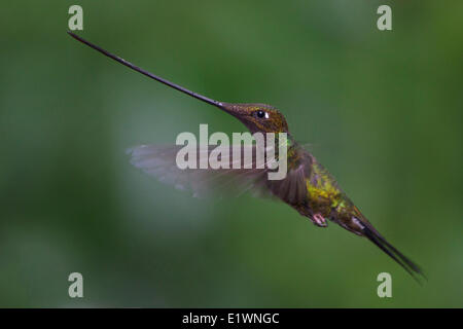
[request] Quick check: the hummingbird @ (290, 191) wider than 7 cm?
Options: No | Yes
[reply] No
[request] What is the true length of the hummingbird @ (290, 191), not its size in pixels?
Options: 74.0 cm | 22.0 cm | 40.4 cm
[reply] 22.0 cm
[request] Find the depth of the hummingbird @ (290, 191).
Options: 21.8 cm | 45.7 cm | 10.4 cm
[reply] 45.7 cm
